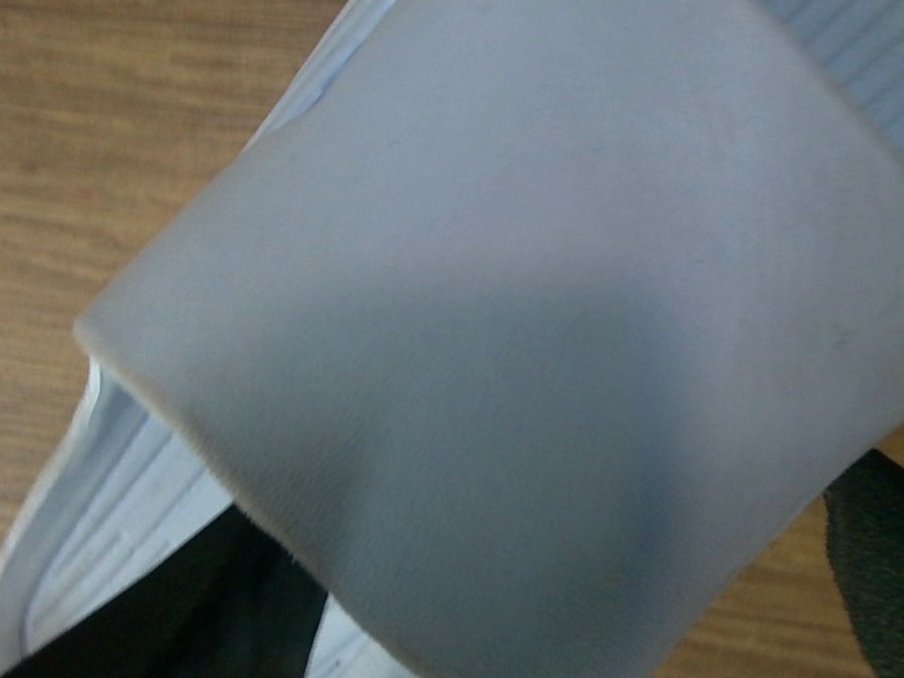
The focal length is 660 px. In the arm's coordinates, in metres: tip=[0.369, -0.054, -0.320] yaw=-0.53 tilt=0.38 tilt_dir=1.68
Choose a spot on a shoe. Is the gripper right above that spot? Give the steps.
Shoe: at (586, 255)
Spot straight below the gripper: (579, 443)
Offset right in the image ~ 0.002 m
Offset up in the image ~ 0.032 m
Image right, in the arm's axes = (cos(yaw), sin(yaw)) = (cos(-0.53), sin(-0.53)) = (0.863, -0.506)
Image up, in the arm's axes = (-sin(yaw), cos(yaw)) = (0.506, 0.863)
Move = offset right * image right + offset up * image up = 0.002 * (0.863, -0.506) + 0.032 * (0.506, 0.863) = (0.018, 0.027) m
New position = tip + move = (0.369, -0.054) + (0.018, 0.027) = (0.387, -0.027) m
Distance to move = sqrt(0.018**2 + 0.027**2) = 0.032 m
Lined up (within 0.02 m)? 0.032 >= 0.02, so no
